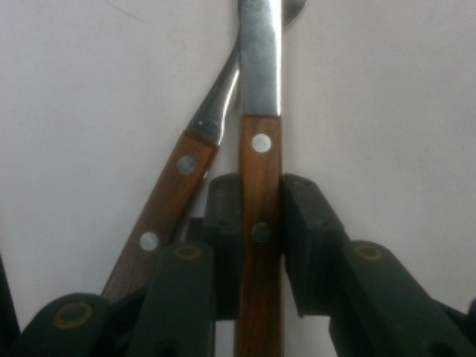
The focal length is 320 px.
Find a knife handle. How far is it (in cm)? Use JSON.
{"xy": [259, 185], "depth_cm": 8.6}
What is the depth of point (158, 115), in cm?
11.6
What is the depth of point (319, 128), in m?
0.115
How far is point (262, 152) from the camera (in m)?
0.086
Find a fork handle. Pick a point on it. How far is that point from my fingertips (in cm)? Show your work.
Where the fingertips would meet: at (257, 197), depth ≈ 11.2 cm
Fork handle: at (170, 201), depth ≈ 9.1 cm
Forward = object depth - fingertip depth = 9.1 - 11.2 = -2.1 cm
Right of the fingertips ≈ -2.6 cm
Down from the fingertips ≈ 0.0 cm
Straight-line distance = sqrt(forward^2 + right^2 + down^2) = sqrt((-2.1)^2 + (-2.6)^2 + 0.0^2) = 3.3 cm
